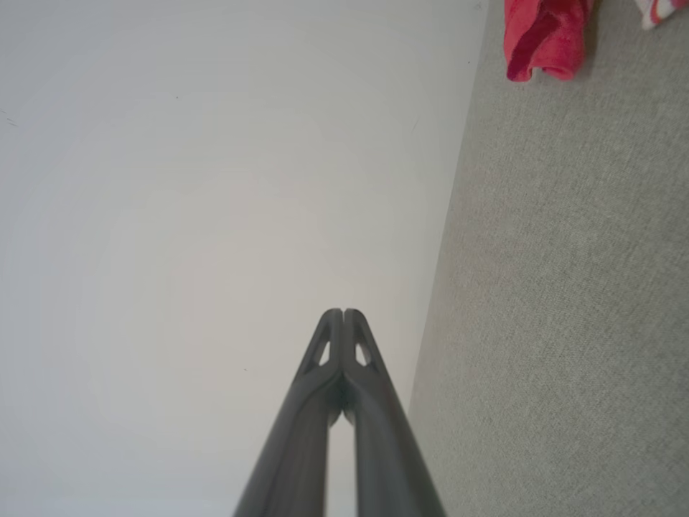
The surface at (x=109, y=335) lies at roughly 62 centimetres from the camera.
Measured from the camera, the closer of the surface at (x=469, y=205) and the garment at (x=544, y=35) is the garment at (x=544, y=35).
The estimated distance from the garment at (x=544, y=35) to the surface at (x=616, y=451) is 20 centimetres.
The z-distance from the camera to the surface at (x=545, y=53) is 17 centimetres.
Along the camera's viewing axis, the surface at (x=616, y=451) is 15 centimetres out.
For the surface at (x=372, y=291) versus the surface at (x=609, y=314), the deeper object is the surface at (x=372, y=291).
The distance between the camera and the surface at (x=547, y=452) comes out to 20 centimetres.
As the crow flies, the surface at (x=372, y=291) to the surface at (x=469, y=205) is 34 centimetres.
